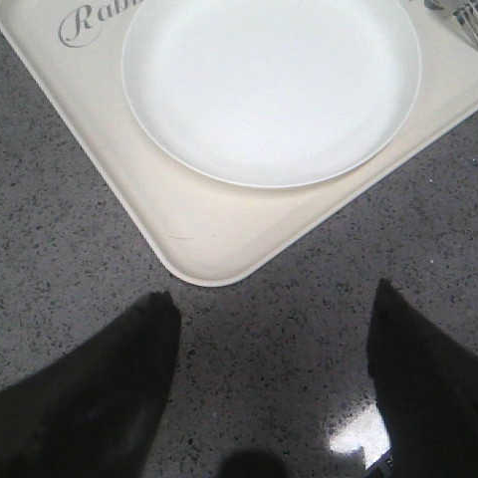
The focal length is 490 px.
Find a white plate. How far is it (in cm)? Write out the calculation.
Pixel: (266, 94)
Edge pixels: (125, 94), (416, 94)
Size in pixels = 416 - 125 = 291 px
Actual size ≈ 17.7 cm
Distance = focal length * actual size / size in pixels = 490 * 17.7 / 291 = 29.8 cm
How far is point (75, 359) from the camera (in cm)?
8.3
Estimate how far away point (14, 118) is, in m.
0.31
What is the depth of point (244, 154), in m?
0.30
